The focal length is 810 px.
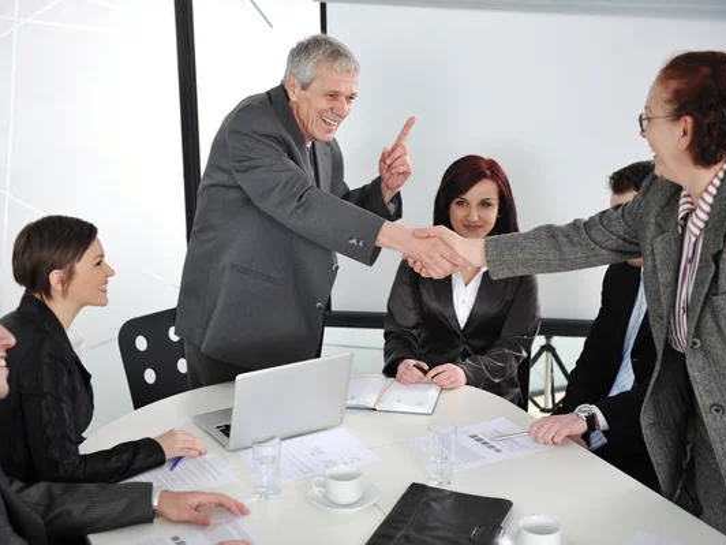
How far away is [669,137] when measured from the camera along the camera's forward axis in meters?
1.63

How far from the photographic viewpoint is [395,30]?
11.5ft

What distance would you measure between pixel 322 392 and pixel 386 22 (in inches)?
83.6

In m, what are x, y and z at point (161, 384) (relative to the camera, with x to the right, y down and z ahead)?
(-0.66, 0.37, 2.66)

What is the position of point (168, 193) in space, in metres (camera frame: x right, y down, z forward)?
(-0.95, -0.39, 3.96)

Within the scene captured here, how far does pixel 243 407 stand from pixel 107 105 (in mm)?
2369

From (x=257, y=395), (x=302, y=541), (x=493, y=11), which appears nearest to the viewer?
(x=302, y=541)

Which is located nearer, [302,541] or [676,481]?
[302,541]

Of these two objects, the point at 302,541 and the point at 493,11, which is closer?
the point at 302,541

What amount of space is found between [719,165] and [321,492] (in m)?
1.02

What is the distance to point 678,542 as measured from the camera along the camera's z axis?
4.65 ft

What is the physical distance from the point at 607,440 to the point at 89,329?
2.52 meters

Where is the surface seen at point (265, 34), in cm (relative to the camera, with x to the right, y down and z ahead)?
(-46, -112, 380)

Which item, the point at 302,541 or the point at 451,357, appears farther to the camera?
the point at 451,357

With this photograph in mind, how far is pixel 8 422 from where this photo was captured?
1.74m

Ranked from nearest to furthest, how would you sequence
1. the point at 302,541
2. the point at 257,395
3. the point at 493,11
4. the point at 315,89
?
1. the point at 302,541
2. the point at 257,395
3. the point at 315,89
4. the point at 493,11

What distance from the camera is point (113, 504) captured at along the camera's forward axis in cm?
151

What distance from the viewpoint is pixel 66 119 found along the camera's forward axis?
11.7ft

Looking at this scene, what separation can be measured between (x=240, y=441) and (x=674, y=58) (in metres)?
1.24

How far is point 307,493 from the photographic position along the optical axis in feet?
5.36

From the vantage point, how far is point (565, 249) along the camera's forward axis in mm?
2042

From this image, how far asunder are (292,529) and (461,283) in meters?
1.46

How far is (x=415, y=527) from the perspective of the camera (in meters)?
1.48
